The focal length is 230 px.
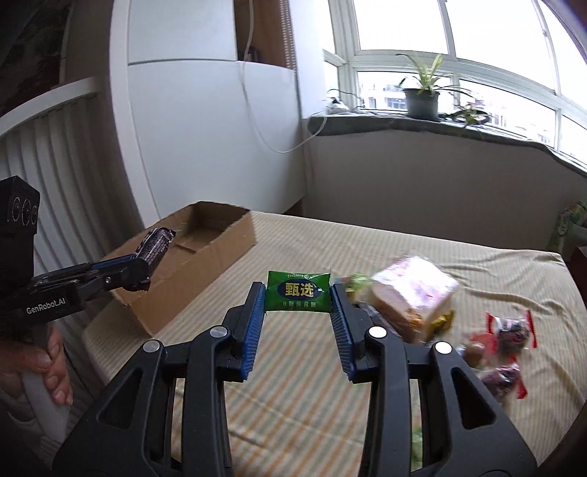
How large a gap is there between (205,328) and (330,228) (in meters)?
0.277

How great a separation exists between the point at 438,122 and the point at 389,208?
362 mm

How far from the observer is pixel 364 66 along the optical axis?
1124 mm

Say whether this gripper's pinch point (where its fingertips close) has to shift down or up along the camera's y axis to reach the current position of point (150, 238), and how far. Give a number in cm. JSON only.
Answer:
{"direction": "up", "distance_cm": 3.1}

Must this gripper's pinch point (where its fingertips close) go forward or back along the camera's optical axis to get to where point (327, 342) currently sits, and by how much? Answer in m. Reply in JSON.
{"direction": "forward", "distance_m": 0.088}

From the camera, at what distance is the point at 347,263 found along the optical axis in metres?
0.329

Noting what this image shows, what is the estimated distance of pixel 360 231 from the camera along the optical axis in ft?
1.310

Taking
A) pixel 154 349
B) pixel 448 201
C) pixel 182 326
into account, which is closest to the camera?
pixel 154 349

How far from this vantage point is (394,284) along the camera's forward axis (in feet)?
0.741

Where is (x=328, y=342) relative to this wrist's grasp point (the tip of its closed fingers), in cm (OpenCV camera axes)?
(3.5, 8.0, 8.7)

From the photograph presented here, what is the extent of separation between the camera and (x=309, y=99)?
0.808m

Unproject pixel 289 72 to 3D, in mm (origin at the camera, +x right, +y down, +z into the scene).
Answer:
(-17, -571, 667)

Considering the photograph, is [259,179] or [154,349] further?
[259,179]

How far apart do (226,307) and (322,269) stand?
5.70 inches

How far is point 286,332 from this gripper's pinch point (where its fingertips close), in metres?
0.129

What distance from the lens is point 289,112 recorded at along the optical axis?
0.720 m

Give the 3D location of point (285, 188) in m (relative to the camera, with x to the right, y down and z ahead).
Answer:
(-0.032, -0.154, 0.794)

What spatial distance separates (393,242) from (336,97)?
103.4 centimetres

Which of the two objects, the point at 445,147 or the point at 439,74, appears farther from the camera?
the point at 439,74

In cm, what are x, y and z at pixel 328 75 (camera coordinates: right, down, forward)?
(20.2, -91.5, 108.4)

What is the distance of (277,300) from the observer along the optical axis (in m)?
0.116

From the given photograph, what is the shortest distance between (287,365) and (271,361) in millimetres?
17

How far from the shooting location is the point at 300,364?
197mm

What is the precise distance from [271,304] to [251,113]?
591 millimetres

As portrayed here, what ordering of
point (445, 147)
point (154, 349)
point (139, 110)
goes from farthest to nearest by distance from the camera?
point (445, 147) → point (139, 110) → point (154, 349)

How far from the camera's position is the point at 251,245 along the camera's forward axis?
38.9 cm

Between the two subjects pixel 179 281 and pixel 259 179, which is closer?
pixel 179 281
